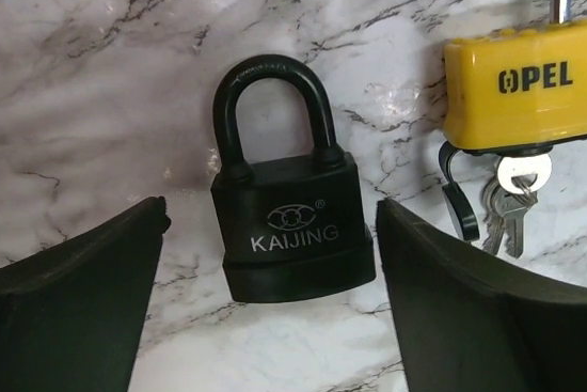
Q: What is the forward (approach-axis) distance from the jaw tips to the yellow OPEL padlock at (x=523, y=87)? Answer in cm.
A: 1.8
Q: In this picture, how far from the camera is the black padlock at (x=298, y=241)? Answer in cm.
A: 14.8
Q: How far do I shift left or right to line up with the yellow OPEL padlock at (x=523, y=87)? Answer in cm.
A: 8.0 right
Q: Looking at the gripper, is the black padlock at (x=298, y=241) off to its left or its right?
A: right
